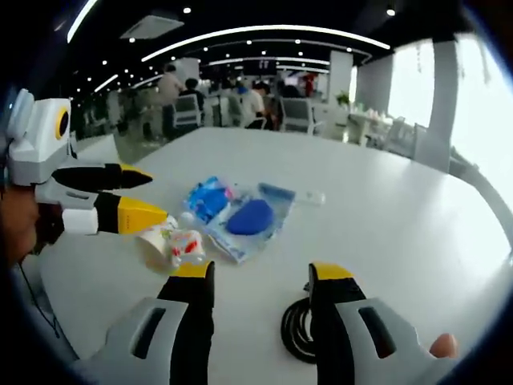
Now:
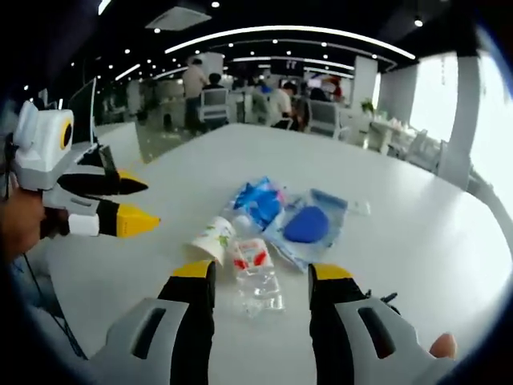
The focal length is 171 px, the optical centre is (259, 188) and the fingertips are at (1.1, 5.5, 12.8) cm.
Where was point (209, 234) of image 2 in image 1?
[154, 229]
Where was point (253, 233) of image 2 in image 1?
[193, 227]
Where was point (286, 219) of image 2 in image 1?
[230, 213]
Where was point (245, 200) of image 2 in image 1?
[192, 199]
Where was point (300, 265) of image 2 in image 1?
[235, 255]
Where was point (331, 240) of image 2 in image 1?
[273, 231]
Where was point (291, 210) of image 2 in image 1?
[237, 204]
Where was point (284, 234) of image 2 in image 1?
[227, 227]
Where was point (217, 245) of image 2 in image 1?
[160, 238]
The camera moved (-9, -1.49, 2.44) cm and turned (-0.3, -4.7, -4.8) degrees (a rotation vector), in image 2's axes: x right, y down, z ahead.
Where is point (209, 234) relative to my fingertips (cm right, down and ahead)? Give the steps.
In image 1: (154, 229)
Lens distortion: too large to triangulate
Depth by eye ≈ 22.9 cm
Right of the camera ≈ -7.2 cm
Down from the camera ≈ 6.5 cm
From the fingertips = (right, down, depth) - fingertips = (-7.2, 6.5, 22.9) - (1.1, 5.5, 12.8) = (-8.3, 1.0, 10.1) cm
If I closed now, would that point be between the fingertips? no
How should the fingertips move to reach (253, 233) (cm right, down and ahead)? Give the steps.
In image 1: (193, 227)
Lens distortion: too large to triangulate
Depth by eye ≈ 28.7 cm
Right of the camera ≈ -1.1 cm
Down from the camera ≈ 7.8 cm
From the fingertips = (right, down, depth) - fingertips = (-1.1, 7.8, 28.7) - (1.1, 5.5, 12.8) = (-2.2, 2.3, 15.9) cm
If I closed now, would that point be between the fingertips? no
